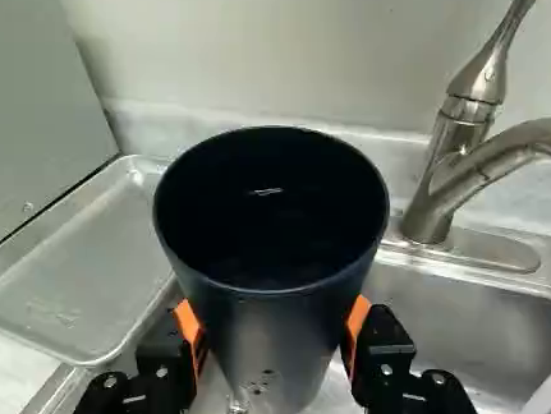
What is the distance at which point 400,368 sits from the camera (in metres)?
0.121

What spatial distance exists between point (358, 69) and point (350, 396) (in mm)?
448

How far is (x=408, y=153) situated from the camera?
416mm

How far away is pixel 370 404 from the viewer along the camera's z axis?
10.4 centimetres

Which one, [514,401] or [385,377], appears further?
[514,401]

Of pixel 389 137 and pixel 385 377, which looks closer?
pixel 385 377

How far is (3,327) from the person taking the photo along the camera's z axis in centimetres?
28.8

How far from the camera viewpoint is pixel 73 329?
296mm

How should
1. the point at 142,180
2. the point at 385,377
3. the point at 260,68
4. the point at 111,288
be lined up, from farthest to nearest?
the point at 142,180 > the point at 260,68 > the point at 111,288 > the point at 385,377

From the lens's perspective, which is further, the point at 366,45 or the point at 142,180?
the point at 142,180

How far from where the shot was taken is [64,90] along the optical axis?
0.416 meters

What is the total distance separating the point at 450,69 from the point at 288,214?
1.109ft

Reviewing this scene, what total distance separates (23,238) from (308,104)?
41.1 cm

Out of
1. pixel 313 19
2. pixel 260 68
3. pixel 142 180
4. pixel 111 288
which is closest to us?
pixel 111 288

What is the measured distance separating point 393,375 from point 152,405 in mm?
92

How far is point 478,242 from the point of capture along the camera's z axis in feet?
1.225

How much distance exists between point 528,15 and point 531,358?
383mm

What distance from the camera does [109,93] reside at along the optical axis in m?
0.517

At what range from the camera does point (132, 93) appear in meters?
0.506

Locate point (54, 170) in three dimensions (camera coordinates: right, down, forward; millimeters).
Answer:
(-300, -49, 415)

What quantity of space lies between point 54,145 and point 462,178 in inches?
18.98

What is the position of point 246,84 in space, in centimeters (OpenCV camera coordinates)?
(-4.2, -16.9, 44.7)

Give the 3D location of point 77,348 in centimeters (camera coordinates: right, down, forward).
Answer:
(-18.9, 13.5, 27.5)
